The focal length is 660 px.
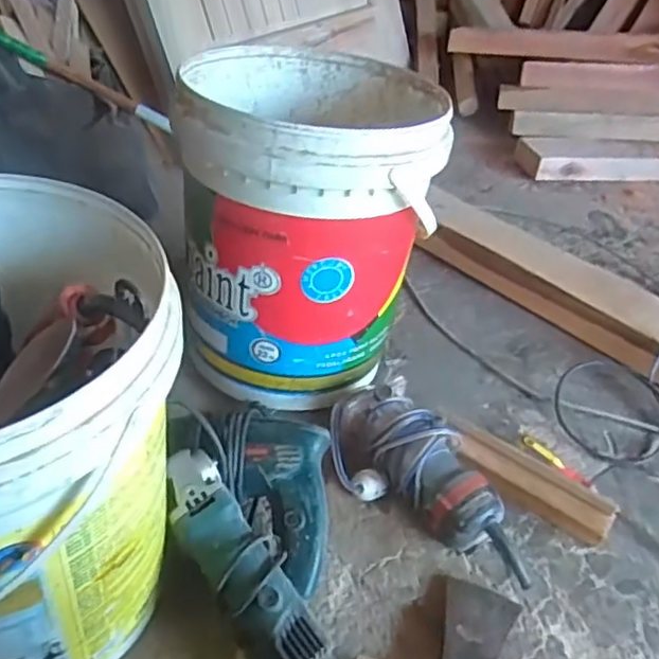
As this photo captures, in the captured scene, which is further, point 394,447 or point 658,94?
point 658,94

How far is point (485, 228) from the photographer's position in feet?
3.681

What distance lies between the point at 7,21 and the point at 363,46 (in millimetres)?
801

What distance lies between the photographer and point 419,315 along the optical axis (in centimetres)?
103.5

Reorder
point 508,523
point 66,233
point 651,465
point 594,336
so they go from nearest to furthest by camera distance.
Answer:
point 66,233
point 508,523
point 651,465
point 594,336

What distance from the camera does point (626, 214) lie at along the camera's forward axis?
4.371 ft

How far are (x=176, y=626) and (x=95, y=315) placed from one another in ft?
1.100

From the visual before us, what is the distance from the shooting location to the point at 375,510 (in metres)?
0.762

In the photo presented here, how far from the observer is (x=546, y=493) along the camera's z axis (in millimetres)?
778

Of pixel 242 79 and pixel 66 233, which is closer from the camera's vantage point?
pixel 66 233

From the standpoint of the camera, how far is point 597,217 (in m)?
1.316

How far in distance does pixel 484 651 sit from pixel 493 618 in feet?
0.117

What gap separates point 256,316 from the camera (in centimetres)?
75.0

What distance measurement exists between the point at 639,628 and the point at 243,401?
50.2 cm

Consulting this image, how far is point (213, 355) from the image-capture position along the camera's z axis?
820 millimetres

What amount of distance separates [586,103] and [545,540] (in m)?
1.018

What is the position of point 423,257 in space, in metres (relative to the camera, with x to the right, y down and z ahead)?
(0.159, -0.122, 1.129)

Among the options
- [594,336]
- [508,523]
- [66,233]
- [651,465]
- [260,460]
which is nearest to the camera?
[66,233]

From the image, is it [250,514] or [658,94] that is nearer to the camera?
[250,514]

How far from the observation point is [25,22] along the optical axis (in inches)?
43.57

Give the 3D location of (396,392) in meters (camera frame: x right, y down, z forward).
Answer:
(0.082, 0.077, 0.809)

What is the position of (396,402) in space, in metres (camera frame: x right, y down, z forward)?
(0.079, 0.086, 0.785)

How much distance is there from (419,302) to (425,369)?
14.2 centimetres
